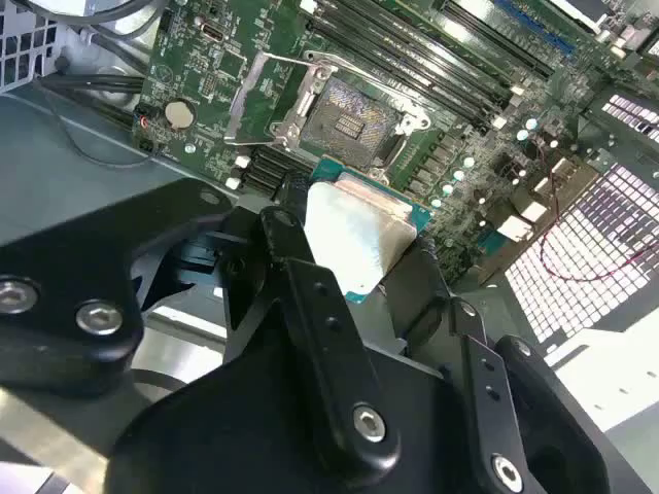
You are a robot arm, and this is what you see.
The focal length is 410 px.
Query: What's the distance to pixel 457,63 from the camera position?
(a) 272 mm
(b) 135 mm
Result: a
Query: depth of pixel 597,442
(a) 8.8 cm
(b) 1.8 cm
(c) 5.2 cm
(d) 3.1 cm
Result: a
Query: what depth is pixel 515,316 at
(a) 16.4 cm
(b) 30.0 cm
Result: b
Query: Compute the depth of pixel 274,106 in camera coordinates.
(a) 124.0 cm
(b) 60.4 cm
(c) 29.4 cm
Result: c
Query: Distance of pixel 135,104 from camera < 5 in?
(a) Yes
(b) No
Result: b
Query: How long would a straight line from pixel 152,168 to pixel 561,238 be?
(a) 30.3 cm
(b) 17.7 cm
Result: a
